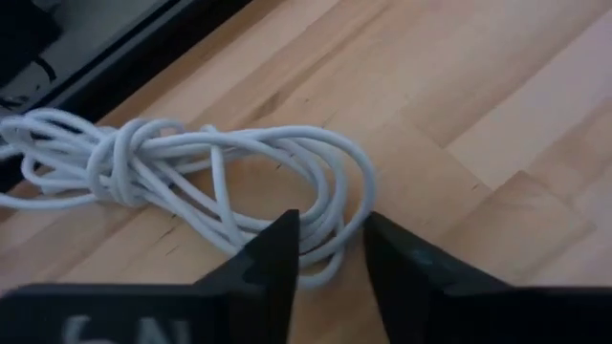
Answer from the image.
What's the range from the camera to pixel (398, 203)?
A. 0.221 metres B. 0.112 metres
B. 0.112 metres

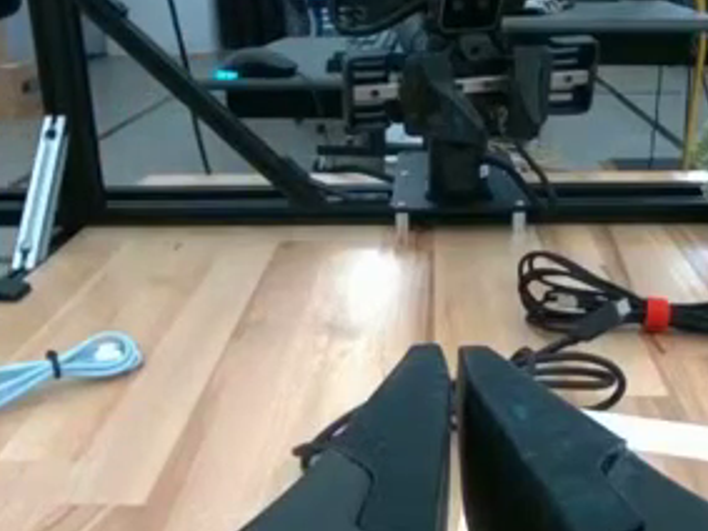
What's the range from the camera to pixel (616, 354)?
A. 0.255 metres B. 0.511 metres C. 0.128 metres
B. 0.511 metres

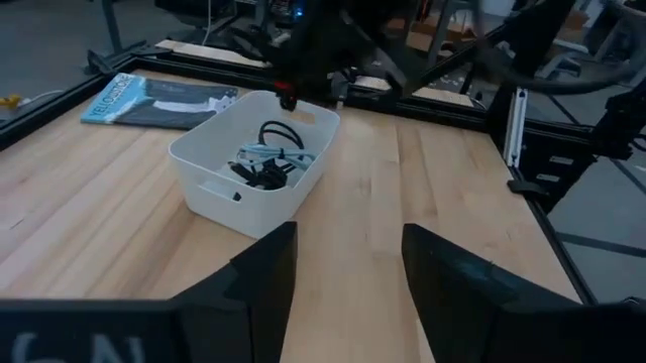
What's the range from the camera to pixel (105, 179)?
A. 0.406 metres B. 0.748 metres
A. 0.406 metres

